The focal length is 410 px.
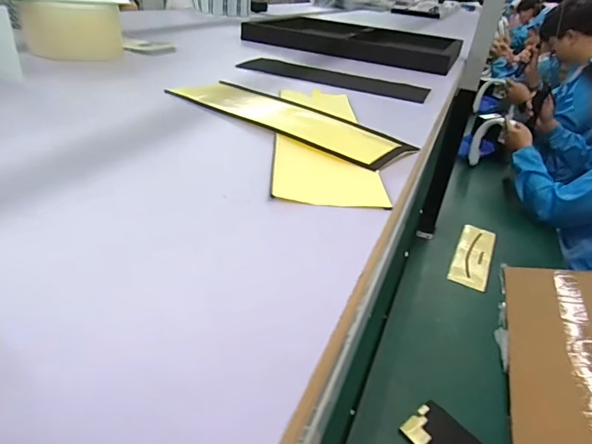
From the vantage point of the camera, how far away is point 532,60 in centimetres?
212.2

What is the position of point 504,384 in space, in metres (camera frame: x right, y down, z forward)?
(0.373, 0.290, 0.715)

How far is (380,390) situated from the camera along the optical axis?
27.63 inches

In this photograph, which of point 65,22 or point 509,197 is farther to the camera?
point 509,197

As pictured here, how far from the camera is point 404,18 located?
2.108 m

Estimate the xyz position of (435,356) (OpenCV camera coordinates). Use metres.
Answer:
(0.271, 0.260, 0.781)

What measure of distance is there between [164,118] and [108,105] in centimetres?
7.3

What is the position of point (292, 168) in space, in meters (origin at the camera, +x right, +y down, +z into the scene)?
(-0.003, -0.045, 0.337)

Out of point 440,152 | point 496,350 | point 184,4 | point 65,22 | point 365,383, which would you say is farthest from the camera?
point 184,4

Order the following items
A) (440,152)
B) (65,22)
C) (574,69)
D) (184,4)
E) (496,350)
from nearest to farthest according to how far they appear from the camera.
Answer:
1. (65,22)
2. (496,350)
3. (440,152)
4. (184,4)
5. (574,69)

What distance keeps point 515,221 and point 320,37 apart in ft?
2.881

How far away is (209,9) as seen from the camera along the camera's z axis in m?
1.128

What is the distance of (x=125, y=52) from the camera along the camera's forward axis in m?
0.651

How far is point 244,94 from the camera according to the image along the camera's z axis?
1.655ft

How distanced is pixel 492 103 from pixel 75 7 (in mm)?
2298

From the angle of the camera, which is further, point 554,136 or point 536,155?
point 554,136

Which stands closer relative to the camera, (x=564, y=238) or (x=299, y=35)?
(x=299, y=35)

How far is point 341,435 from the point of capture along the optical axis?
0.633 metres

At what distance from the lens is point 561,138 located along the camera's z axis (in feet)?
5.071

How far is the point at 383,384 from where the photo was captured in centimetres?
71.1

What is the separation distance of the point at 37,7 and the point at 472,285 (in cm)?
97.1

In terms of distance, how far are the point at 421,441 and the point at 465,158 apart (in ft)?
4.117

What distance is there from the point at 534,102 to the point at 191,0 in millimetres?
1261
